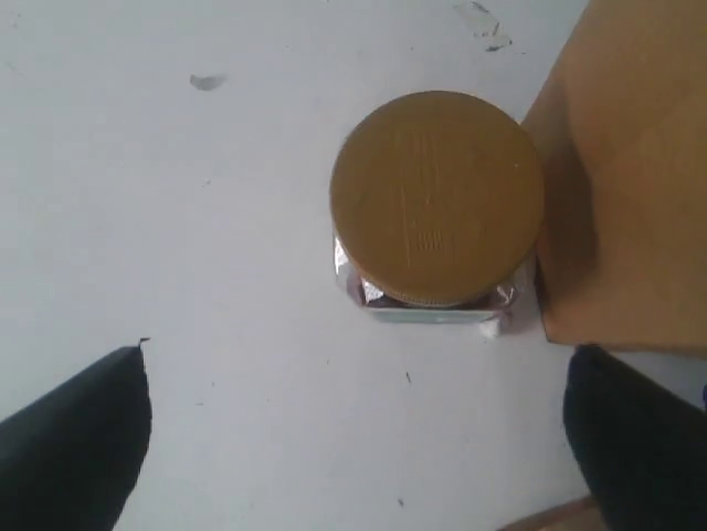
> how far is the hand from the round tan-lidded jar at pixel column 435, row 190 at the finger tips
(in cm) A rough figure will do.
About 14cm.
